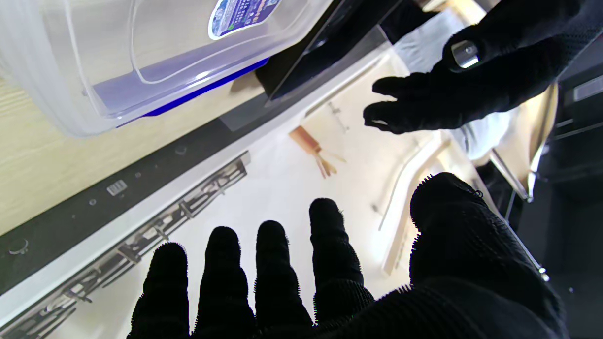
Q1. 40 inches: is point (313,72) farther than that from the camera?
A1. No.

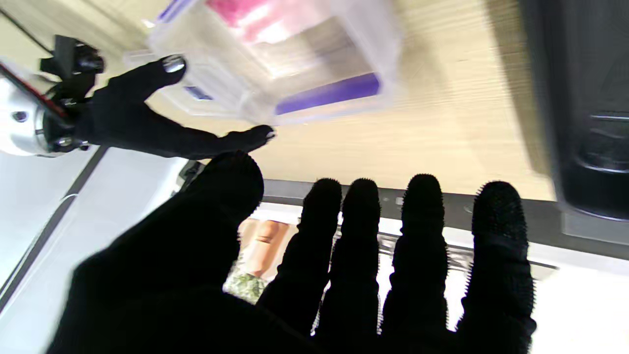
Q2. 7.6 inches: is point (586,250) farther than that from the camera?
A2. Yes.

